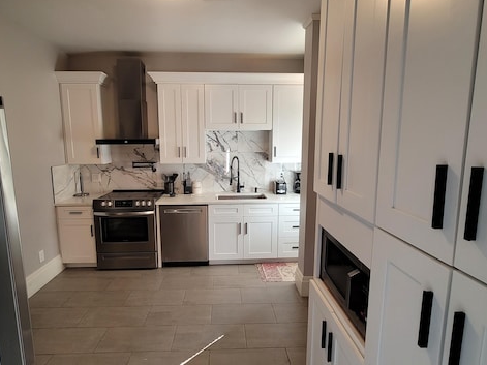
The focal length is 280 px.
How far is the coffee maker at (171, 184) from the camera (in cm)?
396.2
